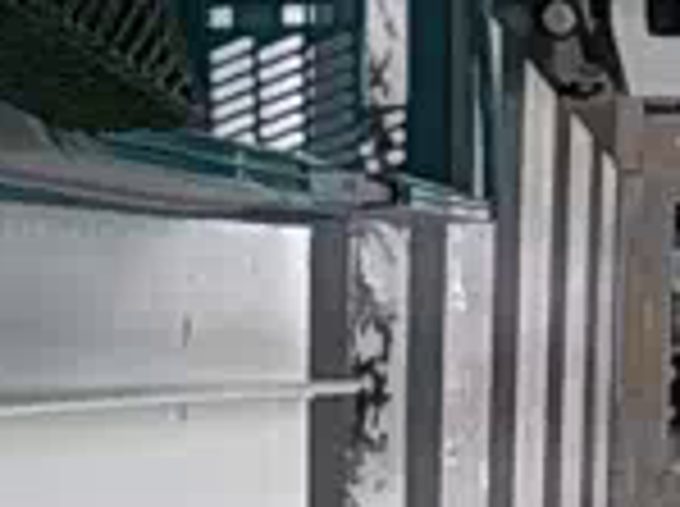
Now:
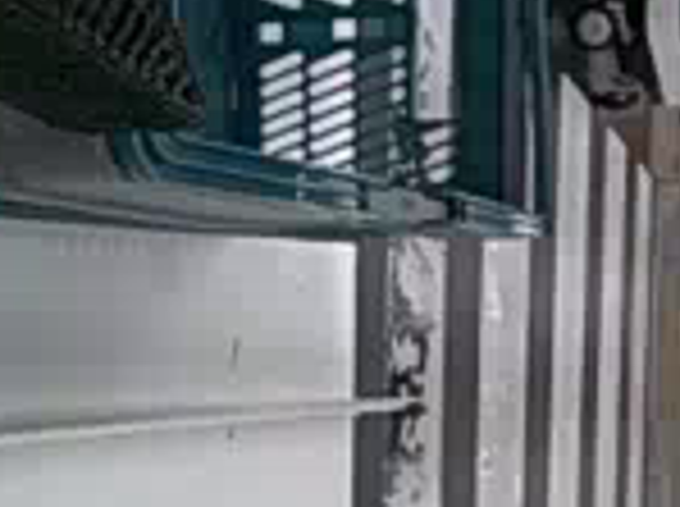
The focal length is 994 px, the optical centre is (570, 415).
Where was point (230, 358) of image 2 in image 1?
[186, 339]
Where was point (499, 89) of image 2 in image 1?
[447, 73]
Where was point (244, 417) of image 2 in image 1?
[199, 400]
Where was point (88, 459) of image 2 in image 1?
[41, 438]
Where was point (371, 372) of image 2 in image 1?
[329, 356]
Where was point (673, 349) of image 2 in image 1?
[638, 339]
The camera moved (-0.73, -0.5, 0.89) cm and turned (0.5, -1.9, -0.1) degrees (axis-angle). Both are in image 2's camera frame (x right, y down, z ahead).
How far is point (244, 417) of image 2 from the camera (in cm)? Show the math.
Match in image 1: (199, 400)
Lens distortion: small
Corrected for the turn = (199, 400) rotated by (-0.5, 1.9, 0.1) degrees = (236, 408)
Parallax in y = 408 - 417 = -9 px, too small to triangulate
Estimated depth ~ 50.4 cm
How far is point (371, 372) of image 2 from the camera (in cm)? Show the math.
Match in image 1: (329, 356)
Lens distortion: small
Corrected for the turn = (329, 356) rotated by (-0.5, 1.9, 0.1) degrees = (364, 365)
Parallax in x = 364 - 371 = -7 px, too small to triangulate
Estimated depth ~ 240.6 cm
